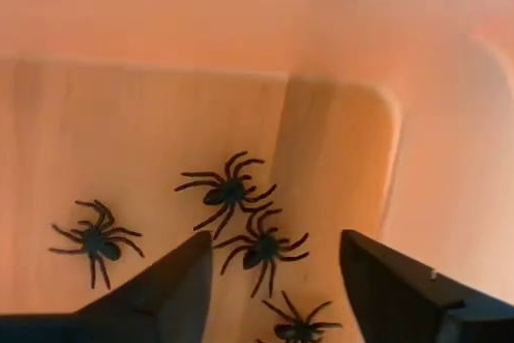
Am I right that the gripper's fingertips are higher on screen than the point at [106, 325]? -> yes
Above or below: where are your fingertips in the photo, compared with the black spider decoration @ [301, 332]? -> above
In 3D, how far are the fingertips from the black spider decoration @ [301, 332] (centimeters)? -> 5.1
